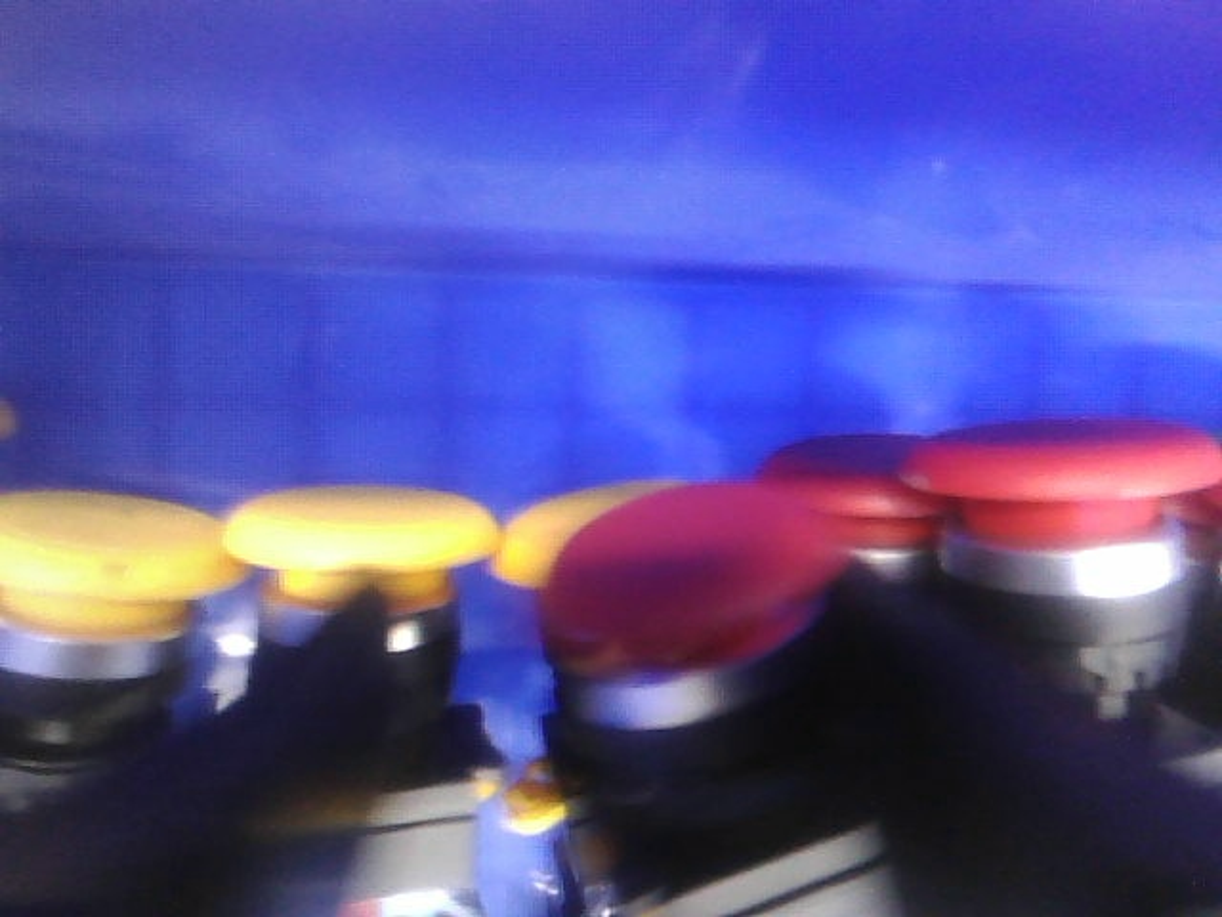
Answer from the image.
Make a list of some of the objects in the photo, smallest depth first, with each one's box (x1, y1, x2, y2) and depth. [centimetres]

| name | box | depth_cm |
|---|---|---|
| yellow push button | [0, 491, 244, 638] | 11.5 |
| yellow push button | [225, 485, 500, 604] | 11.7 |
| yellow push button | [491, 480, 682, 588] | 12.0 |

